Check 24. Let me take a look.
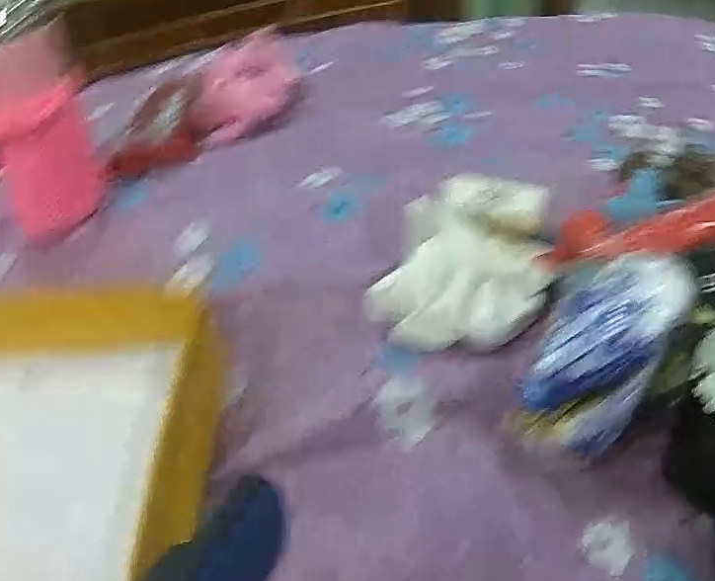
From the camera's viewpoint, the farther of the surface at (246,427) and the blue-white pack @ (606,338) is the surface at (246,427).
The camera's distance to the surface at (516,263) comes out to 11.0 inches.
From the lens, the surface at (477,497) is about 8.5 inches away.
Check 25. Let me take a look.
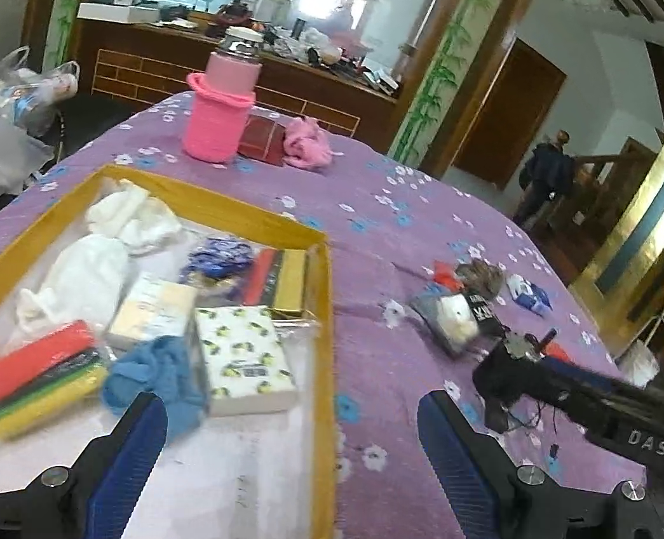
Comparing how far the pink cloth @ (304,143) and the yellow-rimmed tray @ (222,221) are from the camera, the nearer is the yellow-rimmed tray.
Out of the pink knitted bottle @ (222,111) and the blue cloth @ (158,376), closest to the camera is the blue cloth.
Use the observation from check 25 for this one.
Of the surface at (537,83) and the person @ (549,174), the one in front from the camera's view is the person @ (549,174).
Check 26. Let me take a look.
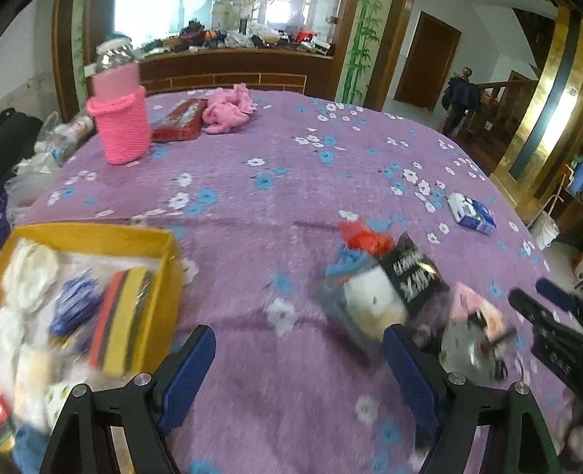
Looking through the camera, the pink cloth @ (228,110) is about 14.4 inches away.
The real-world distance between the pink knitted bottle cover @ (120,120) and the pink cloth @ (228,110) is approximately 6.9 inches.
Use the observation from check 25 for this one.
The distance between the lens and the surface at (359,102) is 48.4 inches.
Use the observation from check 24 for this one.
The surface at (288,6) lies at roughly 42.7 inches from the camera.
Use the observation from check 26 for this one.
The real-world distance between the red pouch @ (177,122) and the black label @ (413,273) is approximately 15.4 inches.
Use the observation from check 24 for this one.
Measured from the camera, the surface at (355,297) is 12.3 inches away.
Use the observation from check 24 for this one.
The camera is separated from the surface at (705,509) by 7.4 inches.
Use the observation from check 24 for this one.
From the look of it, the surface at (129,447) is 9.8 inches from the camera.
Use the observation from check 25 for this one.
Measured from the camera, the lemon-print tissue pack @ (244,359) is 9.3 inches away.
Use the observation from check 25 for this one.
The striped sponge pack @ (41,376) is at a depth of 6.6 inches.
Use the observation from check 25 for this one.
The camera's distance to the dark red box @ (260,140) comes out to 22.7 inches.
